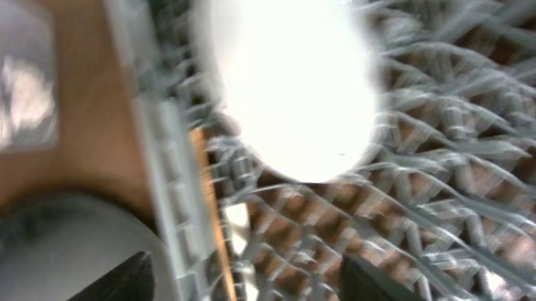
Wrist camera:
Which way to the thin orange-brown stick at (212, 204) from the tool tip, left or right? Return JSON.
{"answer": "left"}
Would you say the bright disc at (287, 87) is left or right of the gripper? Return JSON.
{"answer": "right"}
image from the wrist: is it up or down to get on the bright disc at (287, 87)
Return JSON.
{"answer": "up"}
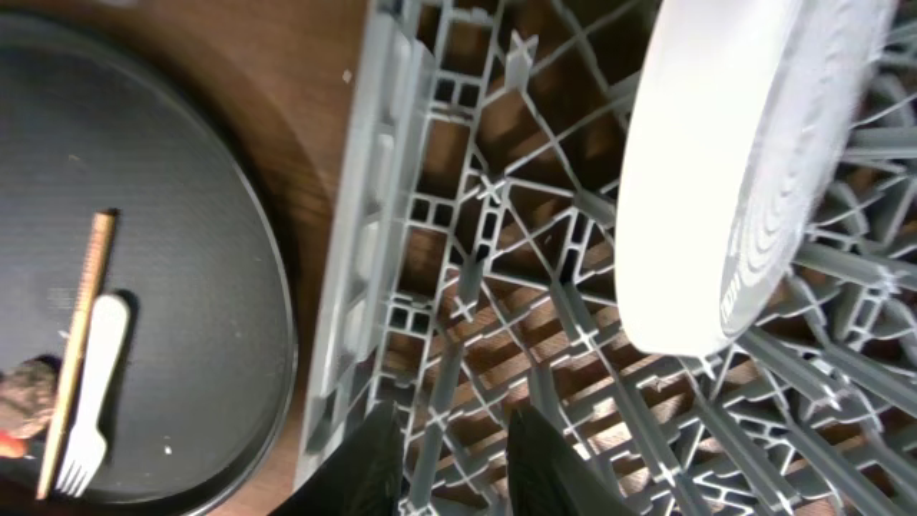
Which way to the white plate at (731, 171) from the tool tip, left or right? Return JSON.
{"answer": "right"}
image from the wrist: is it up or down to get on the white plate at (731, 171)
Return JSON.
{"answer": "up"}
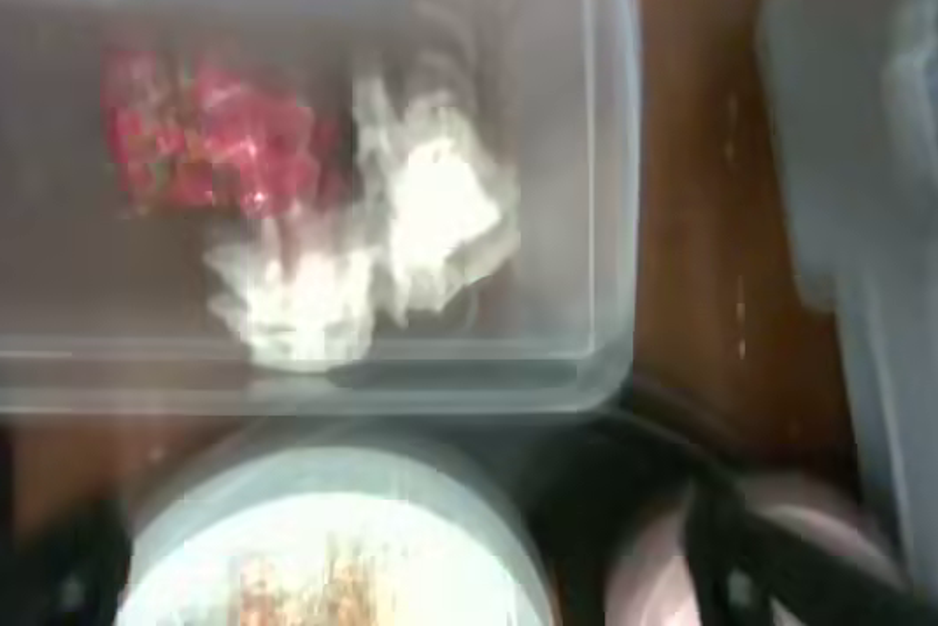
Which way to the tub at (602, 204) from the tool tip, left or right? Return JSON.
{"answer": "right"}
